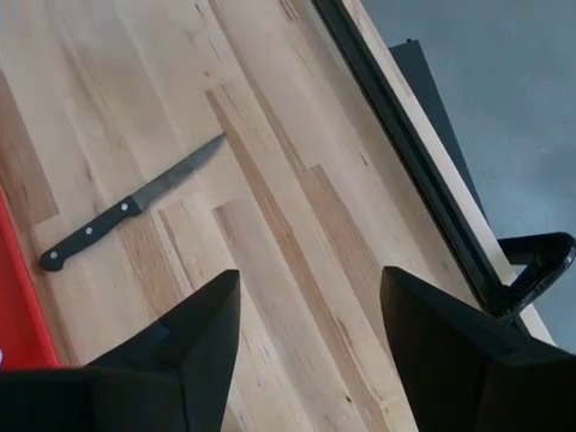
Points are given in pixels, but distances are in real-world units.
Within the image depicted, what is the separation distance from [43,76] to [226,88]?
0.191m

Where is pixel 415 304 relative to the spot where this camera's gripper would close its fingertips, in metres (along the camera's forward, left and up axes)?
(-0.027, -0.021, 0.000)

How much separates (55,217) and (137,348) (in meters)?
0.366

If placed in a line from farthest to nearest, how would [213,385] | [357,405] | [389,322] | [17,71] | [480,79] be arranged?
[480,79]
[17,71]
[357,405]
[389,322]
[213,385]

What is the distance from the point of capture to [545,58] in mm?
1292

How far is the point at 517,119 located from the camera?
125.8 centimetres

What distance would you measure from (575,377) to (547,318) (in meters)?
1.361

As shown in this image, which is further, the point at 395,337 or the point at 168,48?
the point at 168,48

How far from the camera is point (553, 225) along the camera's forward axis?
1.206m

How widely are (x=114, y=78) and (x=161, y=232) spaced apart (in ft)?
0.548

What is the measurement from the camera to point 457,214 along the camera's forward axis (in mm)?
356

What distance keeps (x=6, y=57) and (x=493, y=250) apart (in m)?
0.518

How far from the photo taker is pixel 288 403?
0.345 m

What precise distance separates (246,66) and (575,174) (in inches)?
49.43

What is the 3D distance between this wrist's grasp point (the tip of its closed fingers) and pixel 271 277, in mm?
256

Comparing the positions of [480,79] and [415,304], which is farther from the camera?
[480,79]

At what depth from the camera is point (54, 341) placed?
350 millimetres

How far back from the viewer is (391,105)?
0.376 m

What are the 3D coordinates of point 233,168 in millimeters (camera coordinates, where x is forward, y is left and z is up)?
(377, 53, 46)

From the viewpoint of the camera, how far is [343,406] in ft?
1.134

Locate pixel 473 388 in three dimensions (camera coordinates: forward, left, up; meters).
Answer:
(0.065, -0.030, -0.028)

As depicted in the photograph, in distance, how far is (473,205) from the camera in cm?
36.3

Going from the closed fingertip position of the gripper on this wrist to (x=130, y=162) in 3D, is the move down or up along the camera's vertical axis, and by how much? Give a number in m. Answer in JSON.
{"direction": "up", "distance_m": 0.071}

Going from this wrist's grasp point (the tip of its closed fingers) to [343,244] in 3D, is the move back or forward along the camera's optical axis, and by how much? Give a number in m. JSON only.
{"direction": "forward", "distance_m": 0.257}

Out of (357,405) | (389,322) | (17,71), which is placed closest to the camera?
(389,322)

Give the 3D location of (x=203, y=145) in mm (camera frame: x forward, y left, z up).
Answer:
(378, 83, 69)
